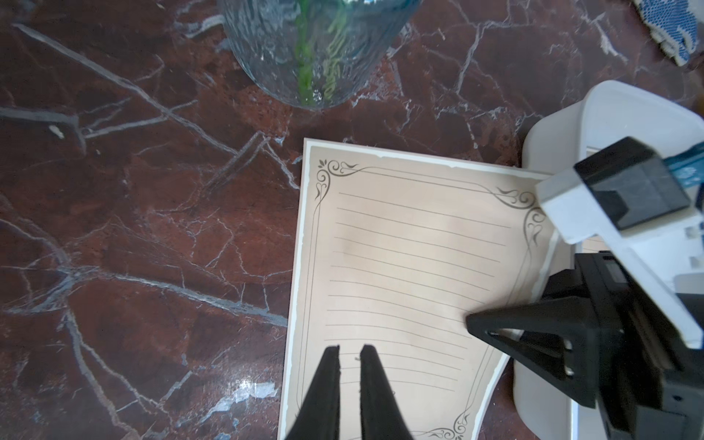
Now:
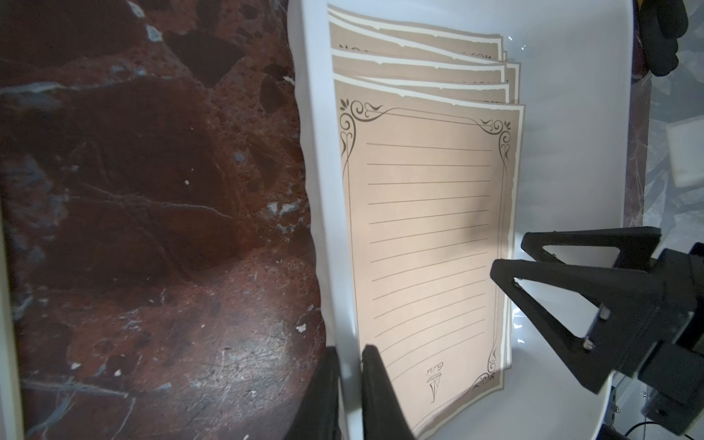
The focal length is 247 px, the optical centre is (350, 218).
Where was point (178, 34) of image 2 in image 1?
[482, 145]
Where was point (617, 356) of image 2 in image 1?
moved
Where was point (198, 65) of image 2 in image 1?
[486, 158]
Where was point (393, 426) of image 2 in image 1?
on the gripper
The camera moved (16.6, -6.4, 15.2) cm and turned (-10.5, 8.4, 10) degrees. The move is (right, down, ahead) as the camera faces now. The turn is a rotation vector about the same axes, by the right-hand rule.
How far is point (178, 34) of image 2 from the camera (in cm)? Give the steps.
Match in image 1: (482, 145)
Lens distortion: small, but non-square pixels can throw off triangulation
Depth ≈ 11.4 cm
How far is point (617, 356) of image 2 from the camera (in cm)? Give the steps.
Match in image 1: it moved, so can't triangulate
Depth ≈ 12.8 cm
